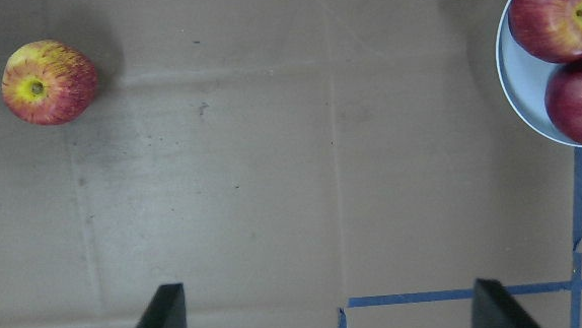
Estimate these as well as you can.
Measured sideways from the fingers, the position of the dark red apple at pixel 580,86 is 22 cm to the right.
Moving straight along its axis, the tool tip reaches the level of the dark red apple at pixel 580,86 after 23 cm.
